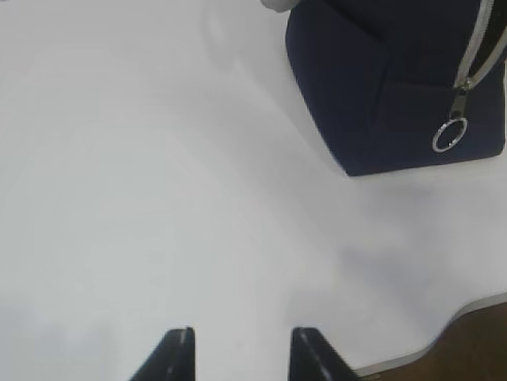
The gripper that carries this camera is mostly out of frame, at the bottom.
how much left or right till im lined up with the lunch bag at 386,93
Measure in millimeters.
The side offset from the fingertips to the lunch bag at 386,93 works out to 112 millimetres right.

How much reach is still needed along the approach axis to get level with the lunch bag at 386,93? Measure in millimeters.
Measured along the approach axis, the fingertips are short of the lunch bag at 386,93 by 291 millimetres.

